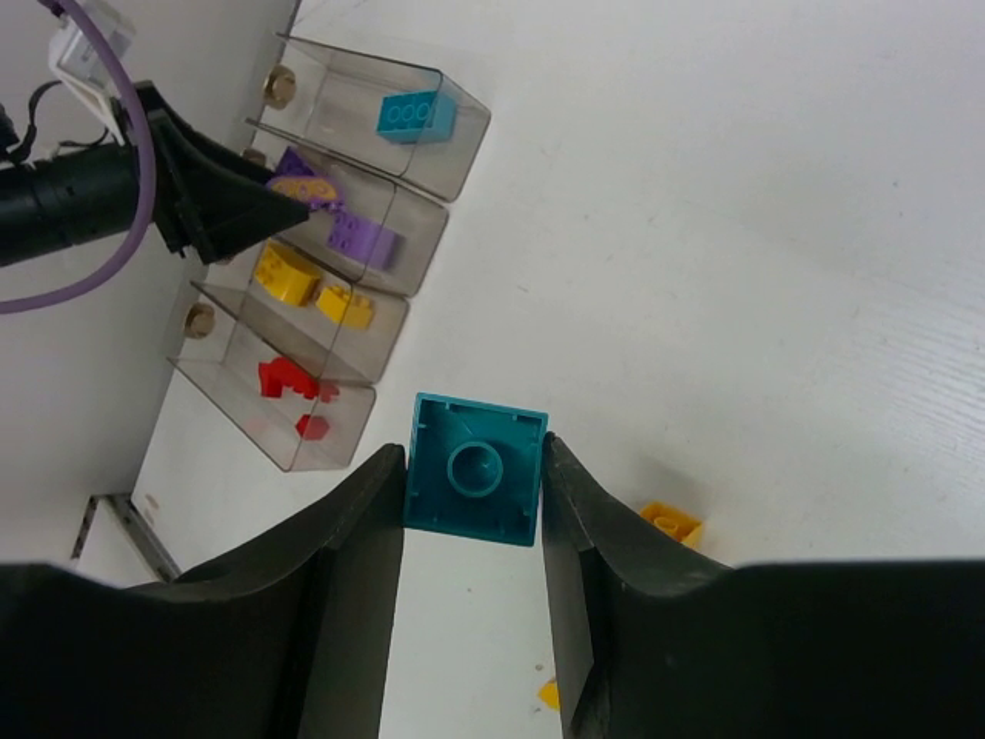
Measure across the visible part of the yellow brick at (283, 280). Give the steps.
Real size ≈ 4.4 cm
Edges: (275, 298), (296, 255)
Size in pixels = √((296 − 275)² + (298 − 255)²) = 48 px
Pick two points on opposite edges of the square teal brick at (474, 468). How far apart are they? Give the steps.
Real size ≈ 3.1 cm
Edges: (465, 535), (484, 404)
Size in pixels = √((484 − 465)² + (535 − 404)²) = 132 px
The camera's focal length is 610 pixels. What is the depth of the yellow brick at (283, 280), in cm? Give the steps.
Depth = focal length × real size ÷ size in pixels = 610 × 4.4 ÷ 48 = 55.9 cm
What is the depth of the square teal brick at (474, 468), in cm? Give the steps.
Depth = focal length × real size ÷ size in pixels = 610 × 3.1 ÷ 132 = 14.3 cm
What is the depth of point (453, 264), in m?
0.467
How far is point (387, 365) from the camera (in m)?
0.498
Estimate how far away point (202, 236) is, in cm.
40.8
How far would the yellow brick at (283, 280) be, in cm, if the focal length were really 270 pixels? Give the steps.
Depth = focal length × real size ÷ size in pixels = 270 × 4.4 ÷ 48 = 24.8 cm
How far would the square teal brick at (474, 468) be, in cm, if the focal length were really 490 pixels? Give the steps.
Depth = focal length × real size ÷ size in pixels = 490 × 3.1 ÷ 132 = 11.5 cm
